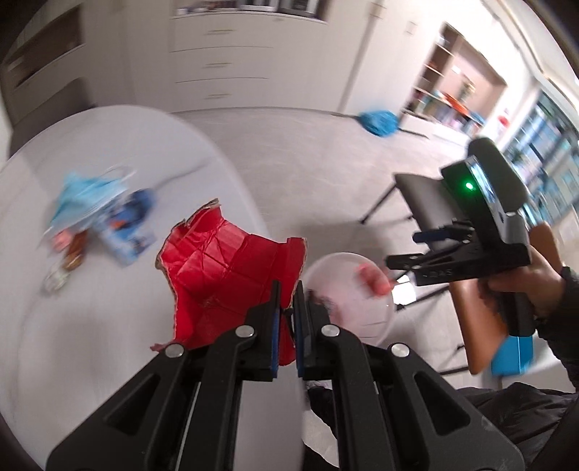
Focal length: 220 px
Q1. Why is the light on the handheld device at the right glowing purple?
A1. The light on that device is green, not purple.

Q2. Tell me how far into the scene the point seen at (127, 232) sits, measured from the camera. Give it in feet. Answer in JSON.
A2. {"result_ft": 0.7}

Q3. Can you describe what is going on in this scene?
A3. A black gripper is at the bottom of the view with a crumpled red piece of material at its tips, beside a white table with some crumpled items on it. On the right, a person's hand holds another black device with a green light. A round white container sits on the floor, and there are white cabinets and shelves in the background.

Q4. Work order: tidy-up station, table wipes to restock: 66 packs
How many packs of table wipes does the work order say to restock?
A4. 66 packs

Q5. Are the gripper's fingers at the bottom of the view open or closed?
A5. Closed, or nearly so

